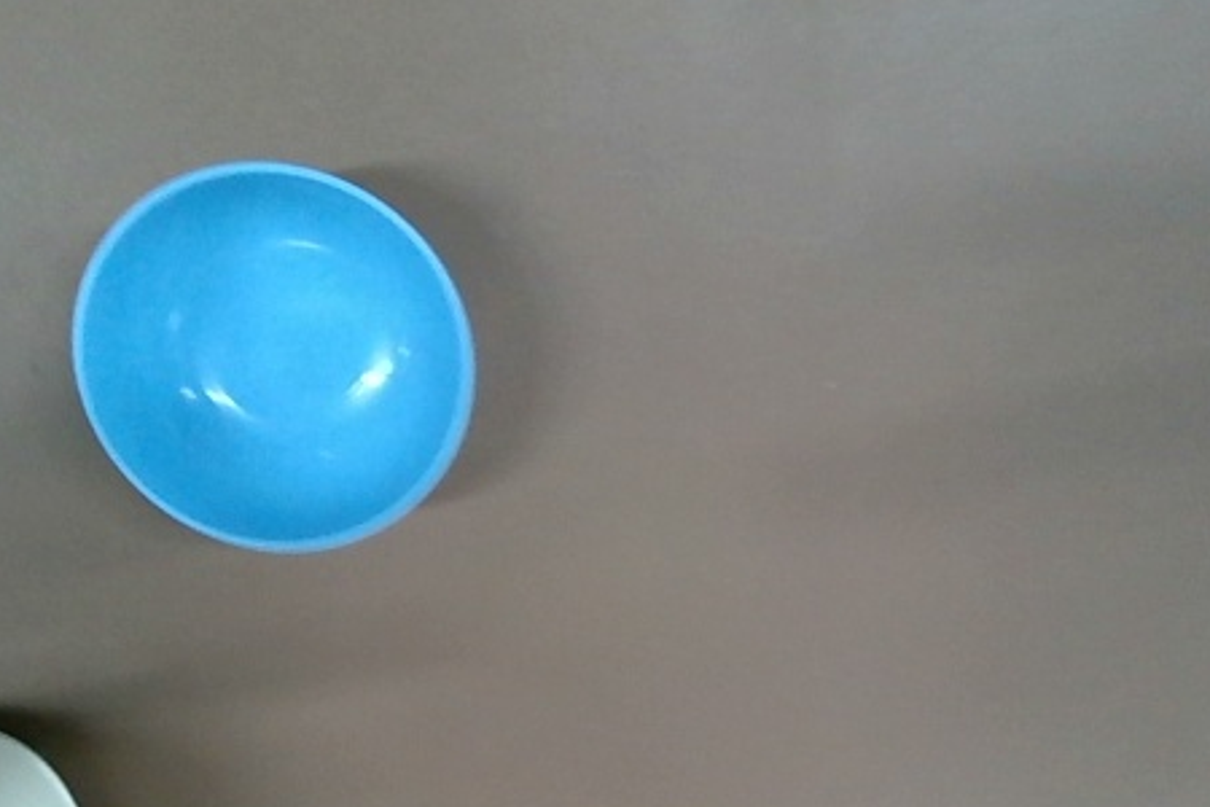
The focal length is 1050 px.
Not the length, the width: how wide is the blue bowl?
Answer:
0.133 m
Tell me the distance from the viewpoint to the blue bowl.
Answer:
0.404 m
